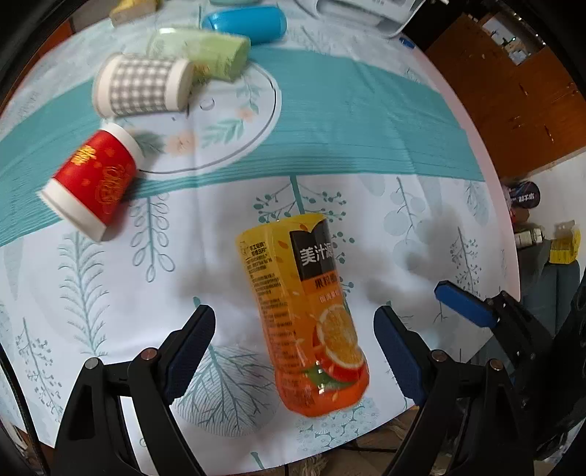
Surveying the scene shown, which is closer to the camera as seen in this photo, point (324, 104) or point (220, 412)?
point (220, 412)

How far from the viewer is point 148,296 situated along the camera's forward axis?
147 mm

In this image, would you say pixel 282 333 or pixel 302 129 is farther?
pixel 302 129

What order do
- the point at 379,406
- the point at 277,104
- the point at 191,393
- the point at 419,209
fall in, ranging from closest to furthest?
the point at 191,393
the point at 379,406
the point at 277,104
the point at 419,209

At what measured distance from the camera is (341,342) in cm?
11.9

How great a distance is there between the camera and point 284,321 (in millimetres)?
120

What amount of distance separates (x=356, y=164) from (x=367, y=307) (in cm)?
14.3

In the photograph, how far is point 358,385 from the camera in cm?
11.4

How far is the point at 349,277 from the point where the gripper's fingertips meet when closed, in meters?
0.082

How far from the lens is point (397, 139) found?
246 millimetres

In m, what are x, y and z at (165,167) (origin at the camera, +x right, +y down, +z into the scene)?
(-0.110, -0.072, 0.166)

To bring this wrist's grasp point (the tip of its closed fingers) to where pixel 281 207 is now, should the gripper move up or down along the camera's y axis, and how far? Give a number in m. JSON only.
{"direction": "up", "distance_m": 0.070}

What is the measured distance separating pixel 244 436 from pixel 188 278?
5.79 inches

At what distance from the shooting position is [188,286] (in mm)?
157

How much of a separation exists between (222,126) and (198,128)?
0.023m

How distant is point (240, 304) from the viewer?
165 millimetres

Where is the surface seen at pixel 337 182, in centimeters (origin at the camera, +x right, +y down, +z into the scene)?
(4.4, -6.4, 20.7)

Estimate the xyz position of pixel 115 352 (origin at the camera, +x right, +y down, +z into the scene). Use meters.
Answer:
(-0.145, 0.085, 0.129)

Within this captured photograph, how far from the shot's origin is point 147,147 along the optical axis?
0.164 meters

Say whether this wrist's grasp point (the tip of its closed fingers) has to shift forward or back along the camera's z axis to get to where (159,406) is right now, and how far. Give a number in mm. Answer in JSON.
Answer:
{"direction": "back", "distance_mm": 84}

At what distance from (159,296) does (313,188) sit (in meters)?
0.160

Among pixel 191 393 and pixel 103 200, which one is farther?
pixel 191 393

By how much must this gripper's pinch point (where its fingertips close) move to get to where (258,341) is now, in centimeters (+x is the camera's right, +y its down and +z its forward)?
(-2.5, 3.7, 3.3)

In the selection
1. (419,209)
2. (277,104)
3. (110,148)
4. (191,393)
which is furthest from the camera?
(419,209)

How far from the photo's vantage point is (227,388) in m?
0.149

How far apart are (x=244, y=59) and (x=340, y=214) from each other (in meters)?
0.210

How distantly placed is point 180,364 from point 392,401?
223 millimetres
